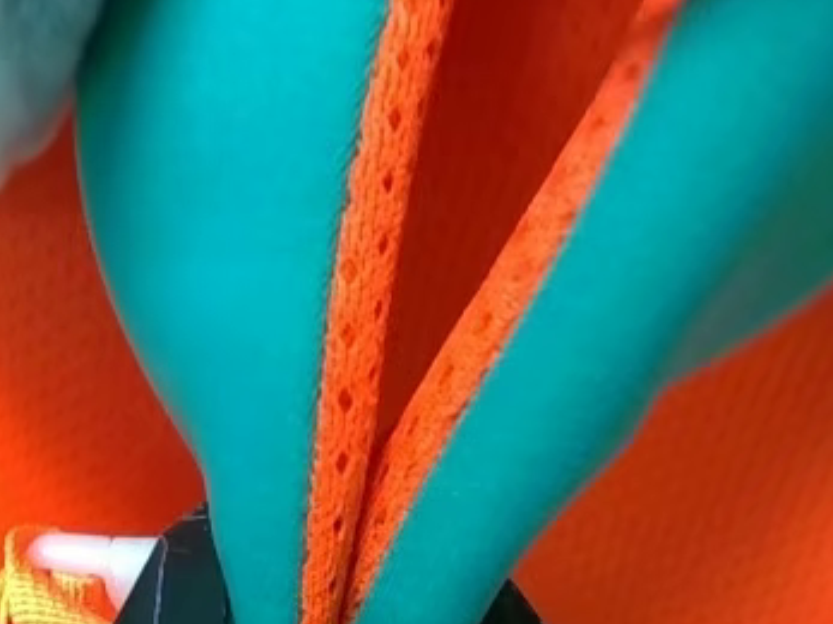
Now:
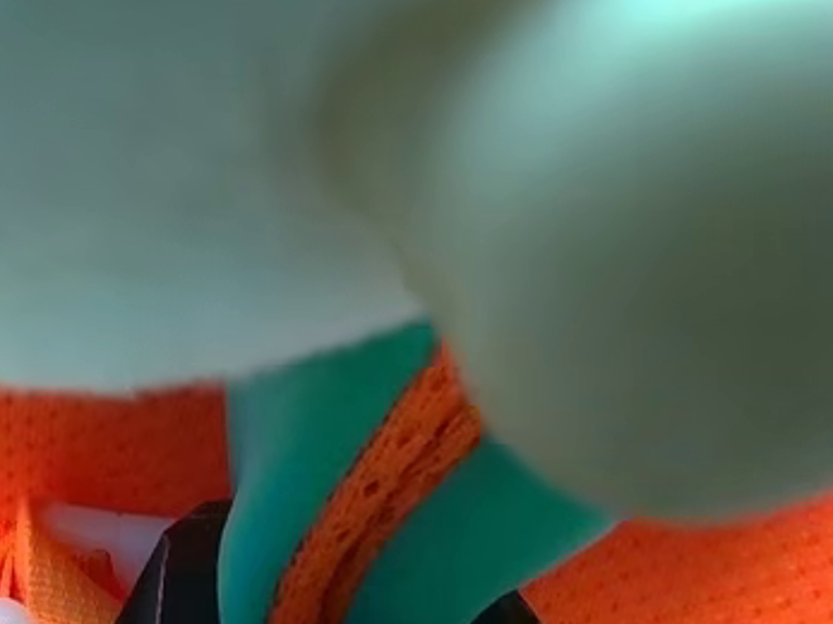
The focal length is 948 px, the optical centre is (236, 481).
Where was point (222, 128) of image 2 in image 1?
out of view
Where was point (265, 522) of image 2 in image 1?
moved
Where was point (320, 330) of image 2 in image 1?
out of view
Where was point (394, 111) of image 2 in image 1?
out of view
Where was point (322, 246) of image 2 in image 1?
out of view
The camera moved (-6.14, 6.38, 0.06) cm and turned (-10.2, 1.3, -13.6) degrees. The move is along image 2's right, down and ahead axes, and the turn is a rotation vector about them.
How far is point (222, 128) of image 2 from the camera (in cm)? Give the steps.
Same point in image 1: out of view, so can't triangulate
Depth ≈ 5.9 cm
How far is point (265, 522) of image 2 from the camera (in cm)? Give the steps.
Same point in image 1: it moved, so can't triangulate
Depth ≈ 7.9 cm
